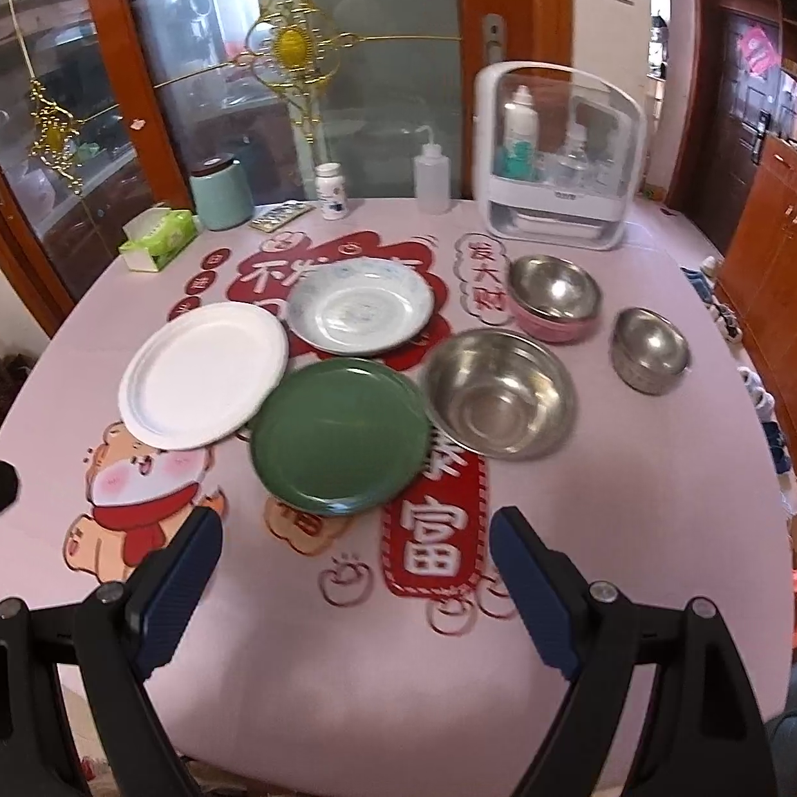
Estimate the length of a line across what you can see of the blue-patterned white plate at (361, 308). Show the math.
Real size ≈ 18.2 cm
Opposite edges: (288, 307), (434, 307)
Size in the image = 434 - 288 = 146 px
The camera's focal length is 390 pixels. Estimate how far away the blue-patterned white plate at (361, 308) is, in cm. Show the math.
Depth = focal length * real size / size in the image = 390 * 18.2 / 146 = 48.6 cm
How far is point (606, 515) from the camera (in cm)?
31.1
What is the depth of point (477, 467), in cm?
36.0
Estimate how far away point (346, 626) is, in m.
0.289
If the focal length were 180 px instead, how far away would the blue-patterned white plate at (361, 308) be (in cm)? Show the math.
Depth = focal length * real size / size in the image = 180 * 18.2 / 146 = 22.4 cm
